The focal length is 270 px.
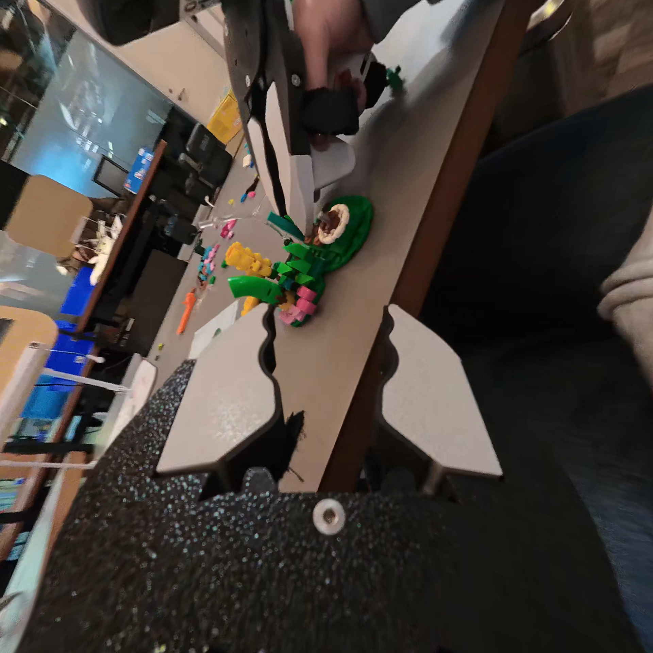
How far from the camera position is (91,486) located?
0.057m

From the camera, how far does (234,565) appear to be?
44 mm

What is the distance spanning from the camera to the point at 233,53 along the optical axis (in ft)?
0.632

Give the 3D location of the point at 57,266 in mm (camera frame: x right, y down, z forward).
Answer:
(-2916, -647, 2972)

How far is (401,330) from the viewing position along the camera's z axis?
106 millimetres

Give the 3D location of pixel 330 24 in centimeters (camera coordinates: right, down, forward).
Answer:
(0.2, -18.5, 16.8)

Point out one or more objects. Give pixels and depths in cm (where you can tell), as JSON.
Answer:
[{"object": "white ring", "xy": [334, 224]}, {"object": "counter", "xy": [353, 353], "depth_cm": 16.3}, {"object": "brick model", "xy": [300, 268], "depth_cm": 19.6}]

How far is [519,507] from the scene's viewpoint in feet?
0.179

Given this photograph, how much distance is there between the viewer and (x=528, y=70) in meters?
0.646

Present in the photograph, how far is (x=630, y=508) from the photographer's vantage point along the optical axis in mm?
146

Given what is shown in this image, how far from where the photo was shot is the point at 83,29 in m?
2.744

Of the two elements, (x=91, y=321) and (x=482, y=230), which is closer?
(x=482, y=230)

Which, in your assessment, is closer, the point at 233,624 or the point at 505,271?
the point at 233,624

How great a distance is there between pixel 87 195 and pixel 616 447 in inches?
171.48

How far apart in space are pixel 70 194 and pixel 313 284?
1.826 metres

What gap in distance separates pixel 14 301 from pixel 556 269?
14.257 feet

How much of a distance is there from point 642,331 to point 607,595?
0.475 feet
